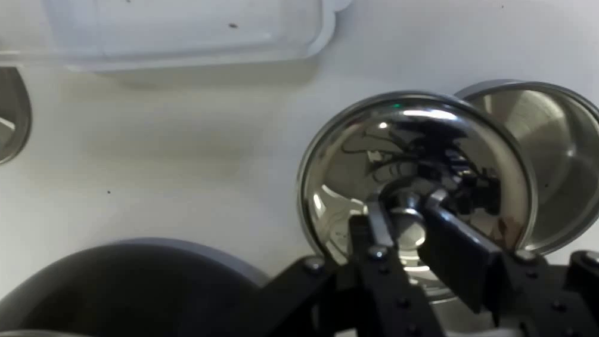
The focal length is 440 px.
relative depth the spot at (x=78, y=249) wrt the spot at (x=359, y=8): 0.102 m
relative depth the spot at (x=431, y=141) wrt the spot at (x=374, y=275): 0.050 m
relative depth the spot at (x=199, y=220) wrt the spot at (x=445, y=260): 0.169 m
